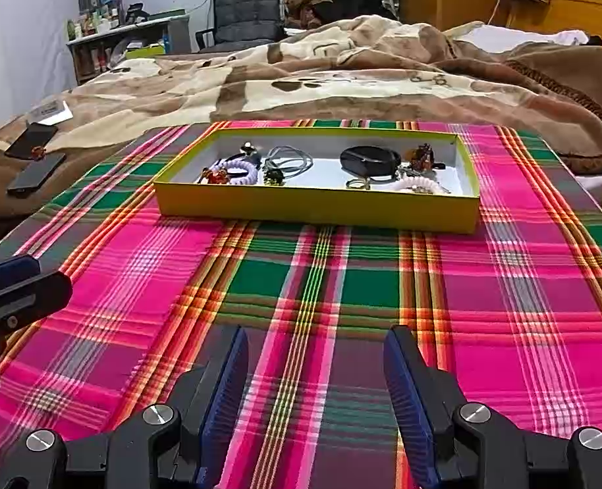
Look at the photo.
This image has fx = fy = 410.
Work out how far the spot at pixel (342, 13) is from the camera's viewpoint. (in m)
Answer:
2.254 meters
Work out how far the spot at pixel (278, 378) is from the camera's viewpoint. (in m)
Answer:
0.207 meters
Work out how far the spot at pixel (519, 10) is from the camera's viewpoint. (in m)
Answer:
1.652 meters
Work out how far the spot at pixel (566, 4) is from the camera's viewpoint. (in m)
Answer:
1.268 meters
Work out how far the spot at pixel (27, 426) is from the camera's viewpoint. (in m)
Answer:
0.175 meters
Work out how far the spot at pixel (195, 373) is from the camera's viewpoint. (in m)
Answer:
0.095 meters
